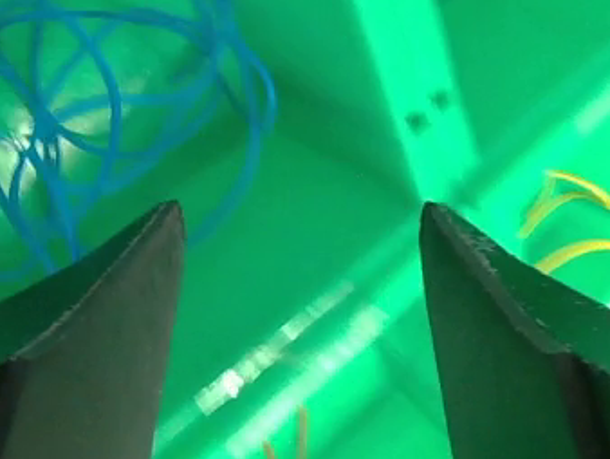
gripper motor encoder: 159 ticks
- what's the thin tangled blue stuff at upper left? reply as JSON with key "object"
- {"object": "loosely tangled cord or cable"}
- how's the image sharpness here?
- Soft and somewhat blurry
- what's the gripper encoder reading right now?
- The gripper motor encoder reads 159 ticks.
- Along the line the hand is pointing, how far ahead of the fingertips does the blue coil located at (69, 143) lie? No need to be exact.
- 5 centimeters
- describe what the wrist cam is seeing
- Two dark gripper fingers reach over a shiny green surface with a tangle of blue strands at upper left and some yellow strands at the right edge.
